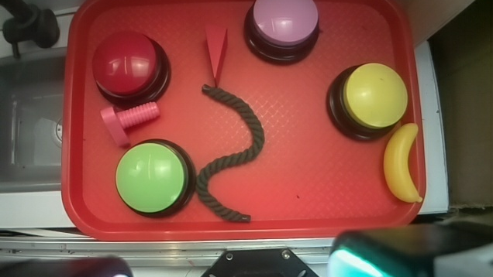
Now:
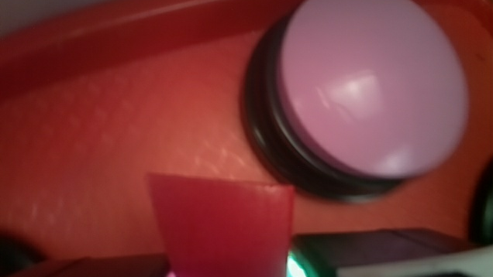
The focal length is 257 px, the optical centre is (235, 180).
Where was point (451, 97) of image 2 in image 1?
[309, 23]
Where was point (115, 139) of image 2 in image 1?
[199, 24]
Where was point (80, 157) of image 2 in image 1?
[186, 27]
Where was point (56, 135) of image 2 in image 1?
[181, 19]
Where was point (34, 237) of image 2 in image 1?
[163, 47]
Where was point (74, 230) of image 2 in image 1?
[178, 48]
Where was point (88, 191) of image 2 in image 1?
[186, 38]
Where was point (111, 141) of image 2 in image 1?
[198, 25]
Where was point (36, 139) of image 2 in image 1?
[174, 18]
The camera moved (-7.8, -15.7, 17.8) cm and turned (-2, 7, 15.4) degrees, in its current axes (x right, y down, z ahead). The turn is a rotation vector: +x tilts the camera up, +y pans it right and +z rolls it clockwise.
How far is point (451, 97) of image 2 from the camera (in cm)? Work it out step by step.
Same point in image 1: (309, 23)
Lens distortion: too large to triangulate
Depth ≈ 8.3 cm
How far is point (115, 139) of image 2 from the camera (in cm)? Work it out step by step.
Same point in image 1: (199, 24)
Lens distortion: too large to triangulate
Depth ≈ 10.3 cm
